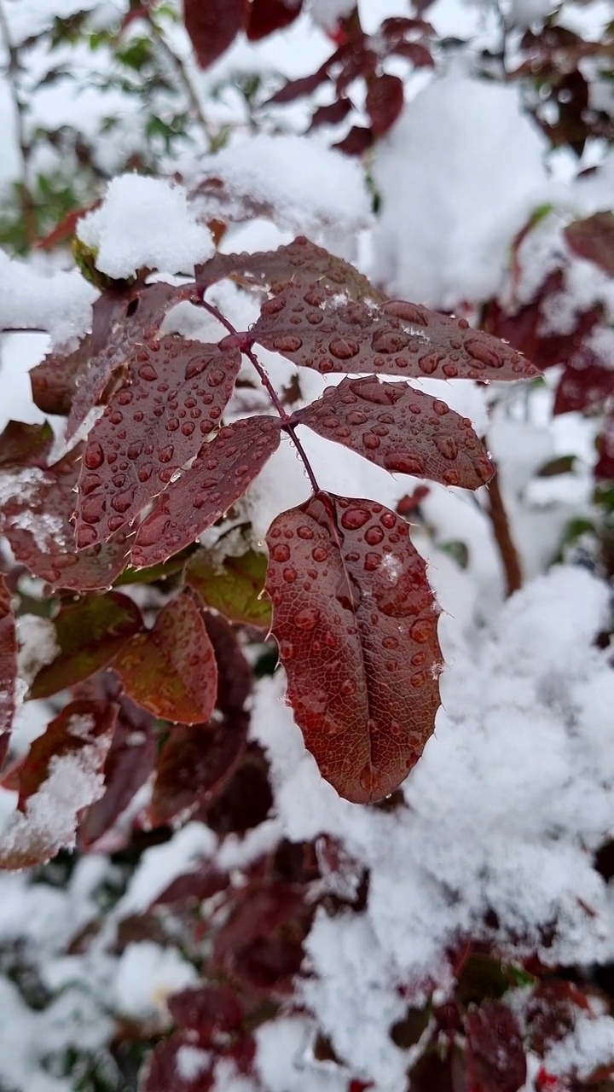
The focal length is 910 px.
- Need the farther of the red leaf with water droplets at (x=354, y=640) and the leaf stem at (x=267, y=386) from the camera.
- The leaf stem.
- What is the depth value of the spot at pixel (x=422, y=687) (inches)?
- About 6.9 inches.
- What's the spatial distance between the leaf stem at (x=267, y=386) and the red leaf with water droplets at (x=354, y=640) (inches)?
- About 2.5 inches.
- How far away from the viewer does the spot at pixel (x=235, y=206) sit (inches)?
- About 10.9 inches.
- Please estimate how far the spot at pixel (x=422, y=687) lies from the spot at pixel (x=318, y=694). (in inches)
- About 0.8 inches.
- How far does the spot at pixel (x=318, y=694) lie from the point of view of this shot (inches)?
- About 6.8 inches.
